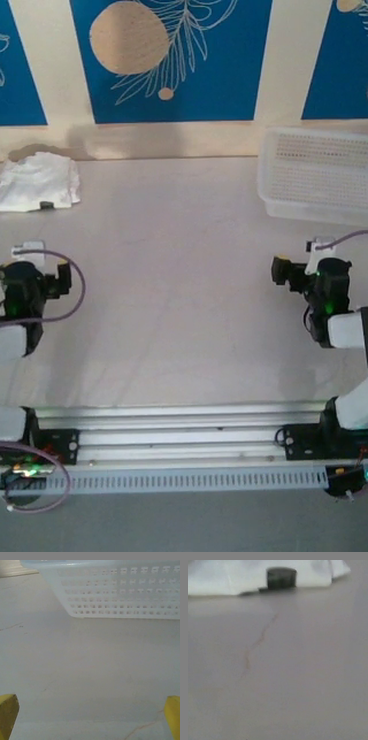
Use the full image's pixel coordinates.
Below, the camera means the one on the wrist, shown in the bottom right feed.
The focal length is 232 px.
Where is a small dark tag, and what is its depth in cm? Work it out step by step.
Position in the image: (282, 577)
Endpoints: (266, 578), (295, 578)
Size in pixels = 295 - 266 = 29 px
True size ≈ 3.6 cm
Distance = focal length × true size / size in pixels = 232 × 3.6 / 29 = 28.8 cm
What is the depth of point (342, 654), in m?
0.230
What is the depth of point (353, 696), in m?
0.200
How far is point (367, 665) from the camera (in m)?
0.218
